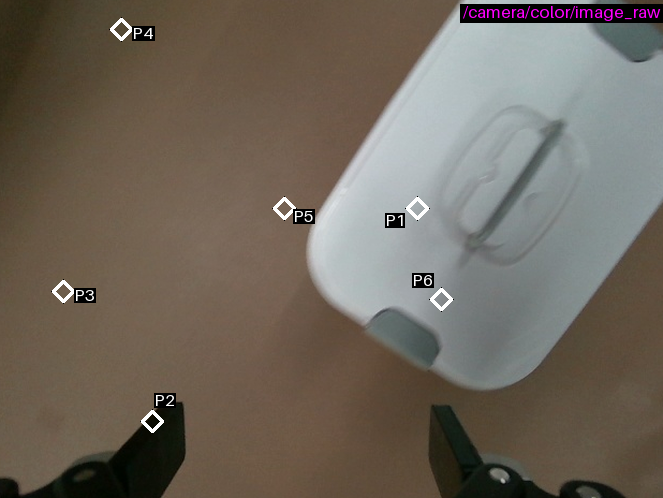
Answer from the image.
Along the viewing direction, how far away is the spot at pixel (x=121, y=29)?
Around 462mm.
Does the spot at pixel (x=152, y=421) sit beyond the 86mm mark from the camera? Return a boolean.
True
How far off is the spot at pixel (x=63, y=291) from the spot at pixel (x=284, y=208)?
The distance is about 280mm.
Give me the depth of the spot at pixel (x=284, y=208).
About 490mm.
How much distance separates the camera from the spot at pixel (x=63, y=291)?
Somewhere near 491mm.
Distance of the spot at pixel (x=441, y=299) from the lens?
358mm.
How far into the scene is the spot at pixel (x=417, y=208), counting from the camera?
It's 347mm away.
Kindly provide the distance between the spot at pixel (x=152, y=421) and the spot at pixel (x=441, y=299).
Roughly 272mm in a straight line.
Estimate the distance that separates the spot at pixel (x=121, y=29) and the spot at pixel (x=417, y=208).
approx 386mm
